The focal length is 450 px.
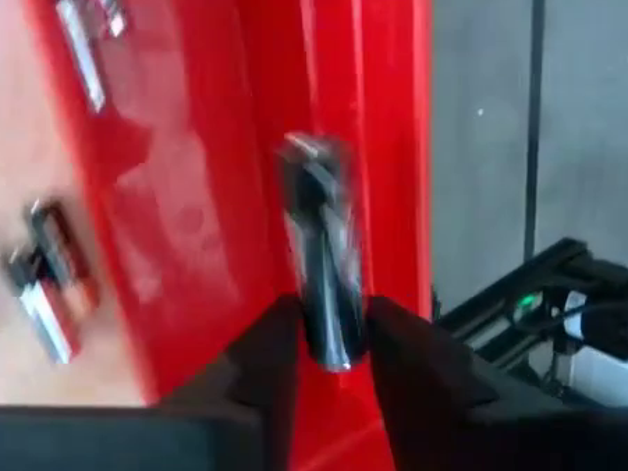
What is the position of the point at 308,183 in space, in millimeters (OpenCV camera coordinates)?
(-1, -9, 81)

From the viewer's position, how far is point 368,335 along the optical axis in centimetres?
10.1

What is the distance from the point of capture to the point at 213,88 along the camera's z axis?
0.684 ft

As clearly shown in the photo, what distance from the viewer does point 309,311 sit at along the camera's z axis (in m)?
0.094

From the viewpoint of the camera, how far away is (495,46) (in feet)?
3.742

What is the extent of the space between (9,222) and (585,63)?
159.7 cm

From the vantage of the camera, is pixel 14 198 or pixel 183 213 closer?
pixel 14 198

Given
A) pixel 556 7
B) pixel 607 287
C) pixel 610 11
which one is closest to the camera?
pixel 607 287

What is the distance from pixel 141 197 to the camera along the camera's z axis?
20.4cm

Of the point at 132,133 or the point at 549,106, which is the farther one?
the point at 549,106

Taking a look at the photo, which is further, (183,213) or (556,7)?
(556,7)

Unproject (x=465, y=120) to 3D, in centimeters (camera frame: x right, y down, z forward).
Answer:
(38.2, -29.0, 115.5)

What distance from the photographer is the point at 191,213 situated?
0.220 metres

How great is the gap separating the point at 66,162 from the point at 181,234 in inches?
2.37

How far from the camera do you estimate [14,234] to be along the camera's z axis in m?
0.185

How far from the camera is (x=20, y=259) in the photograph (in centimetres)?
18.6

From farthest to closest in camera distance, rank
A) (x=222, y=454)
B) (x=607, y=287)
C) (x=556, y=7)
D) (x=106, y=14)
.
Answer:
(x=556, y=7) → (x=607, y=287) → (x=106, y=14) → (x=222, y=454)

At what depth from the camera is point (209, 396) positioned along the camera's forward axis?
0.059 metres

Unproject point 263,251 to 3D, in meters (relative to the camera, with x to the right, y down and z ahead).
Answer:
(-0.028, 0.009, 0.248)

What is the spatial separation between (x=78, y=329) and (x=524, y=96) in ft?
4.354

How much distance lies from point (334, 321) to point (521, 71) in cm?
133.5

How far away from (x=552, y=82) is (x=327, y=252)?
146.6 centimetres

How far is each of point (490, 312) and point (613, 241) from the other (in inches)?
69.33
